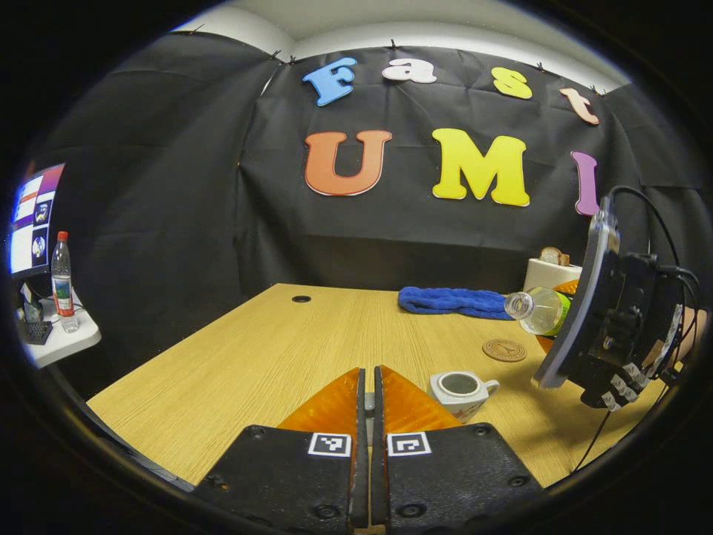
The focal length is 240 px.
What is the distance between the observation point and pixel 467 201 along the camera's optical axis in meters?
0.656

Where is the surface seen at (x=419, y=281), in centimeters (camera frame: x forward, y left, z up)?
(71.6, -19.5, -4.8)

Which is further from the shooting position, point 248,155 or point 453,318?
point 248,155

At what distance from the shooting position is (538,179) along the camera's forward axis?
57.1 cm

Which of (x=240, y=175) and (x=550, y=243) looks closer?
(x=550, y=243)

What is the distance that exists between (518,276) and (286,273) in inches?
31.20

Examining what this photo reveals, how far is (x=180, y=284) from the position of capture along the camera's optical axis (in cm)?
61.2

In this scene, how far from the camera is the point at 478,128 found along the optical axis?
61.0 centimetres

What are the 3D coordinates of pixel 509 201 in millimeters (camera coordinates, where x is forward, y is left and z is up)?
(617, -483, 243)

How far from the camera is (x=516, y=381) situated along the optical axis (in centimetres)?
25.3

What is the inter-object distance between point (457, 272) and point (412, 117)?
63.4 cm

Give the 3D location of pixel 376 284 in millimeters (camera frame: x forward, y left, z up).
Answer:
(748, -65, -63)

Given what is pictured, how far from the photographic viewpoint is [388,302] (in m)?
0.634

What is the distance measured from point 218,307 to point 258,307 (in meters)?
0.319

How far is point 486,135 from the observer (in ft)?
1.989

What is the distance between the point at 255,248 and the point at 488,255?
79.6 cm

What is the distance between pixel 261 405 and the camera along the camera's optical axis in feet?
0.721

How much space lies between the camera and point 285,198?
0.759 metres

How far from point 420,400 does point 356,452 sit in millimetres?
49

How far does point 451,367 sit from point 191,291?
776 millimetres

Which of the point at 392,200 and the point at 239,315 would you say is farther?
the point at 392,200
